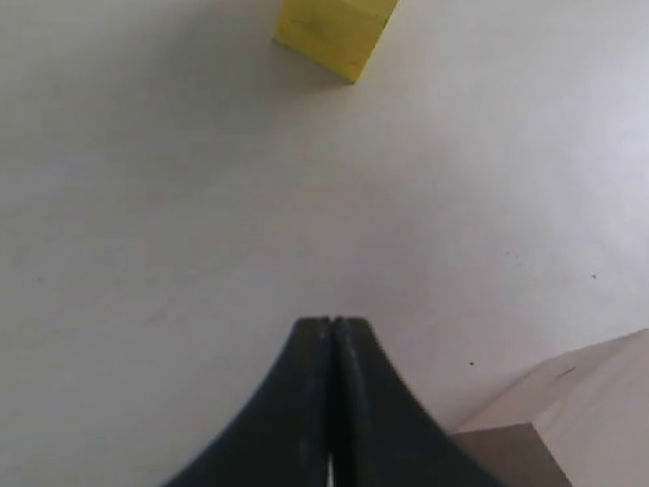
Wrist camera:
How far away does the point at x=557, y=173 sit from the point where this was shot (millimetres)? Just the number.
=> 415
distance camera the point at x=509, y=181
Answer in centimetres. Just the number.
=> 40.3
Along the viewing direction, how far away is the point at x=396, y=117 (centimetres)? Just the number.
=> 39.8
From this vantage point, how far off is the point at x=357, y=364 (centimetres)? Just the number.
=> 9.8
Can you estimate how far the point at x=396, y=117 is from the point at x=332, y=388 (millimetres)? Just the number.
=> 319
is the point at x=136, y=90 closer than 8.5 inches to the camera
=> Nope
